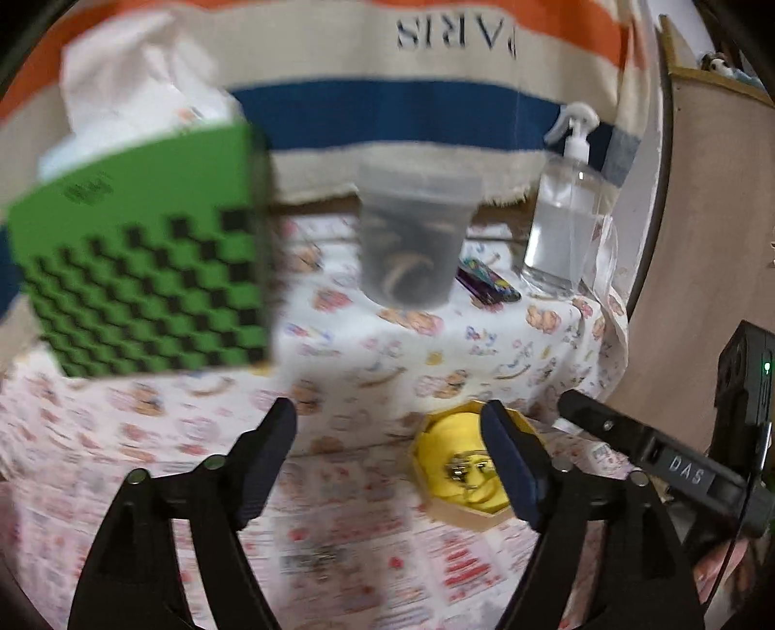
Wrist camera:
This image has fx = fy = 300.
Looking at the picture, what's the actual width of the translucent cup? [cm] Answer: 8.3
How distant is the green chequered box @ column 146, row 281 from the translucent cup @ column 412, row 252? [cm] Answer: 16.8
Please compare the striped towel and the green chequered box and say which is nearer to the camera. Answer: green chequered box
